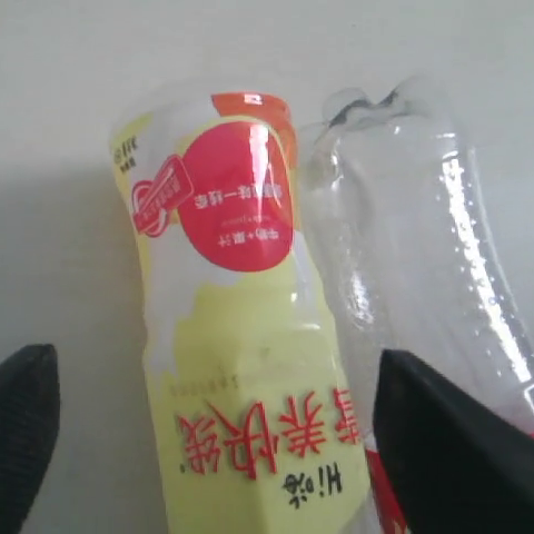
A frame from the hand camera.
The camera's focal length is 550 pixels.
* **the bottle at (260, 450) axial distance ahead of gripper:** 0.009 metres
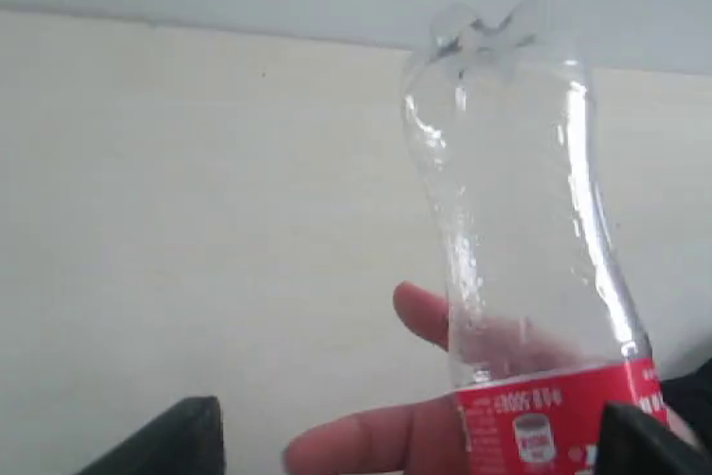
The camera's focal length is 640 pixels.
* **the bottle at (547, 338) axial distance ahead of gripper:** 0.044 metres
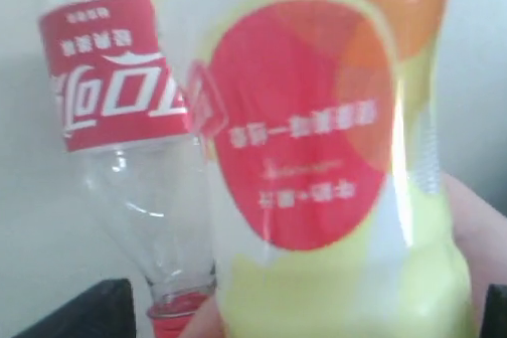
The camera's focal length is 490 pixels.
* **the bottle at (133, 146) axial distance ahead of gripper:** 0.060 metres
